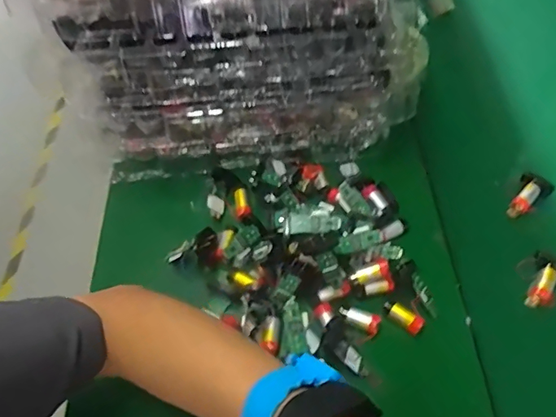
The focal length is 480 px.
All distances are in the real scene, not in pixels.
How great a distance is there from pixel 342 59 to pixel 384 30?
0.045 meters

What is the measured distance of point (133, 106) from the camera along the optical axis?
1.399ft

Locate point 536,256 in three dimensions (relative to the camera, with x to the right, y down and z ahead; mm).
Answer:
(241, 44, 436)

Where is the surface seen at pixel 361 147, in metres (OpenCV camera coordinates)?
(0.090, -0.066, 0.513)

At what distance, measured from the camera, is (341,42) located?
0.406 m

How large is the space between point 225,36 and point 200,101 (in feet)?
0.206

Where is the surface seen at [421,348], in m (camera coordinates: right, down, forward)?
(0.127, 0.124, 0.420)

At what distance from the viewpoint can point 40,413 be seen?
29.0 cm

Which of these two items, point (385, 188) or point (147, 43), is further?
point (385, 188)

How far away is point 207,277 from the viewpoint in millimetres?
455

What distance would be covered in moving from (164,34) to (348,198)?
219 millimetres

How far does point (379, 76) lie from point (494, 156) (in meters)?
0.376

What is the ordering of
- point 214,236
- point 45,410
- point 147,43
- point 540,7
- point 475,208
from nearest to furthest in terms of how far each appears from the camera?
point 45,410, point 147,43, point 214,236, point 475,208, point 540,7

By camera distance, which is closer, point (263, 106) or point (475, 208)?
point (263, 106)

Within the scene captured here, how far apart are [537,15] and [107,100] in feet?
2.702

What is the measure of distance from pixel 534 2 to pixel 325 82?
681mm

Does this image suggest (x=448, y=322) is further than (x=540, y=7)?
No

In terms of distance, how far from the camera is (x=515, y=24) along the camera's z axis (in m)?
0.901

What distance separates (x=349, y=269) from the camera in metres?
0.435

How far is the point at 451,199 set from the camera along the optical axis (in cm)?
74.2

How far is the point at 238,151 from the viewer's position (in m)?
0.507

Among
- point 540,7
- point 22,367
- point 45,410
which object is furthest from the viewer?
point 540,7

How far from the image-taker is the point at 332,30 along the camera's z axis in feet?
1.290
